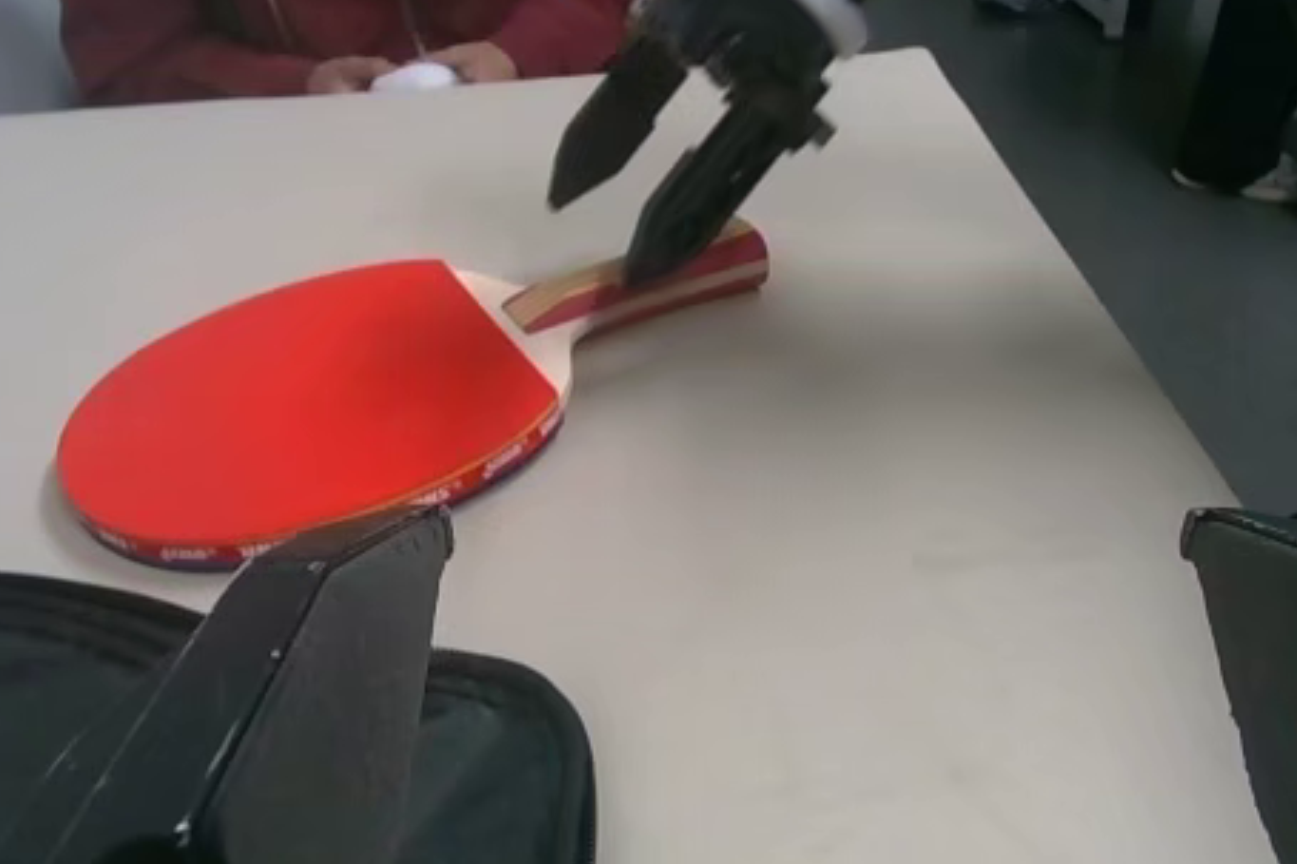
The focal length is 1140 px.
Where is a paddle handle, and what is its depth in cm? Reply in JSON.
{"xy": [588, 297], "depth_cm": 40.7}
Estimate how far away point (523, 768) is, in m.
0.25
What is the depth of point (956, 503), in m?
0.33
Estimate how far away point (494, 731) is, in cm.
25.9
